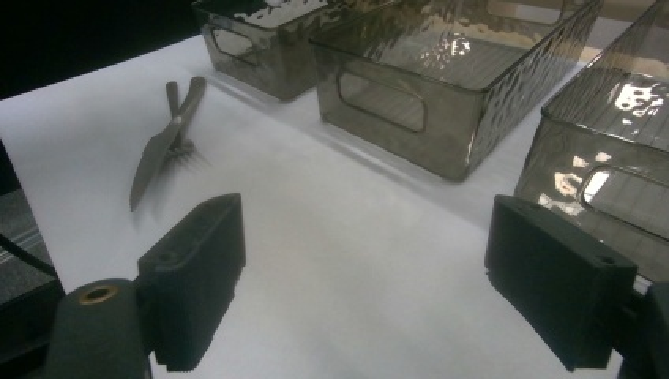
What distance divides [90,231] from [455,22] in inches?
17.89

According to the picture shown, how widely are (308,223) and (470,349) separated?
12.4 centimetres

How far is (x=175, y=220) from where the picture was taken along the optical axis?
25.1cm

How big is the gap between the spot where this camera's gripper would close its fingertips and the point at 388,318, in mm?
100

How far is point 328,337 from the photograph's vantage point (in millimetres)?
181

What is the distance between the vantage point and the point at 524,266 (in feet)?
0.28

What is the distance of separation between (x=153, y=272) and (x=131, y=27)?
800 millimetres

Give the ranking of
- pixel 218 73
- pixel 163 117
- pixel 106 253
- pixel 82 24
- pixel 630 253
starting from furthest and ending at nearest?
pixel 82 24, pixel 218 73, pixel 163 117, pixel 106 253, pixel 630 253

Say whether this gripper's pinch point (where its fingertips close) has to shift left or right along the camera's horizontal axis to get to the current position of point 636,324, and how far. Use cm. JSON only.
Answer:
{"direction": "right", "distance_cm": 4.5}

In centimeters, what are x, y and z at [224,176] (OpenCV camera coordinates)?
(-9.0, -1.1, 28.4)

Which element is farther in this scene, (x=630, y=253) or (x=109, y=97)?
(x=109, y=97)

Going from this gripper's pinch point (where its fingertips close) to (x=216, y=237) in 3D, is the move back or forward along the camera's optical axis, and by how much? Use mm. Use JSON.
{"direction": "back", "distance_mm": 33}

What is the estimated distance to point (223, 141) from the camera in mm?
320

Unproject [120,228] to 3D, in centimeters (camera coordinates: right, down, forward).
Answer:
(-15.6, 2.8, 25.0)

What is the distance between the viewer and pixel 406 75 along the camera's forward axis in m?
0.23

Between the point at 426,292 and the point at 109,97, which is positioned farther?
the point at 109,97

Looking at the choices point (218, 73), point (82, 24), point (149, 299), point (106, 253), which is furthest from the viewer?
point (82, 24)

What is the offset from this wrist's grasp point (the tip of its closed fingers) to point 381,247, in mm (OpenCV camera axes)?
(21, 30, 108)

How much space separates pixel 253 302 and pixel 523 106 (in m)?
0.26

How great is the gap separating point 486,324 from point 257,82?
317 millimetres

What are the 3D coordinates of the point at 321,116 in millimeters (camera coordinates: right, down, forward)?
(-12, -70, 326)

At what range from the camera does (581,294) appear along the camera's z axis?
68 mm

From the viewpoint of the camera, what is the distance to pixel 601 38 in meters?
0.39

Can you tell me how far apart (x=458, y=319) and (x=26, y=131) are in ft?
1.47

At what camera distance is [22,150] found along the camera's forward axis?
0.33m

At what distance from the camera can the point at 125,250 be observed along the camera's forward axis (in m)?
0.23

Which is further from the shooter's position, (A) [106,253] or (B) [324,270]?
(A) [106,253]
